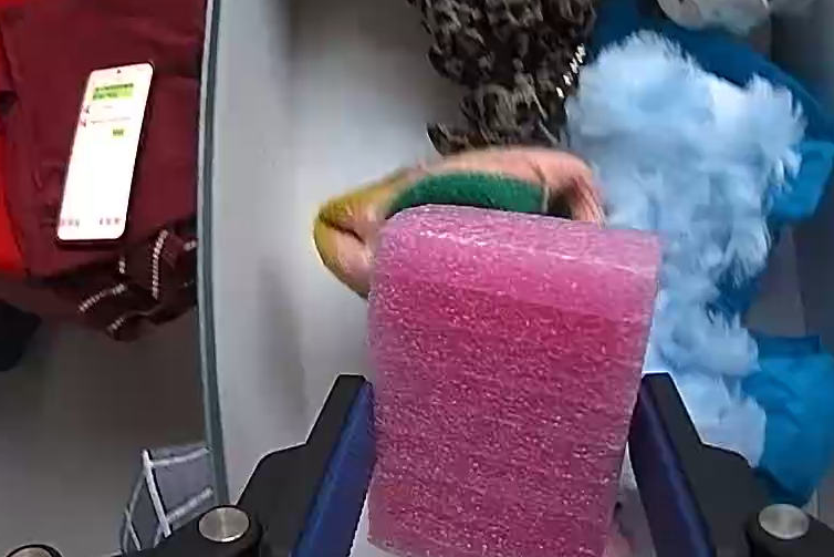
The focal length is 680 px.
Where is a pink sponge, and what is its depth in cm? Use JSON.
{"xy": [508, 325], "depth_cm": 10.4}
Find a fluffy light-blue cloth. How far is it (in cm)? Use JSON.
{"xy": [698, 160], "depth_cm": 18.5}
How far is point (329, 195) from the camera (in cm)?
25.2
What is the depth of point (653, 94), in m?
0.18
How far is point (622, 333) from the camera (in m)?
0.10
